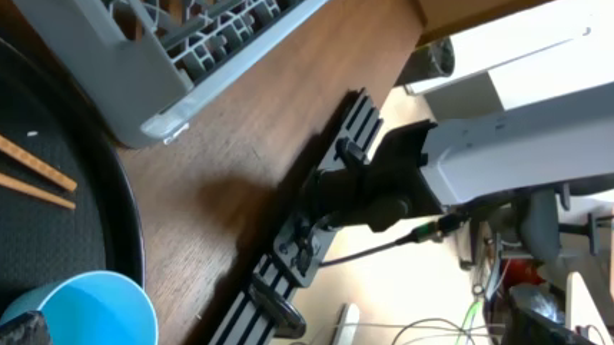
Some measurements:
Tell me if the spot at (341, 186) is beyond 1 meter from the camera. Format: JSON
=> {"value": false}
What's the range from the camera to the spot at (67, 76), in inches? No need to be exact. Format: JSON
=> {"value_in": 14}
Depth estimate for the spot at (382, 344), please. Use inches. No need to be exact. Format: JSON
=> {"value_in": 86}
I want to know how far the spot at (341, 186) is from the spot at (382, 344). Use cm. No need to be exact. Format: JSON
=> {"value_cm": 192}
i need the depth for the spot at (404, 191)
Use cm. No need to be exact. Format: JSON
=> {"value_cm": 43}
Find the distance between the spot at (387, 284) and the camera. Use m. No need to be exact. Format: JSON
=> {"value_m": 2.36}
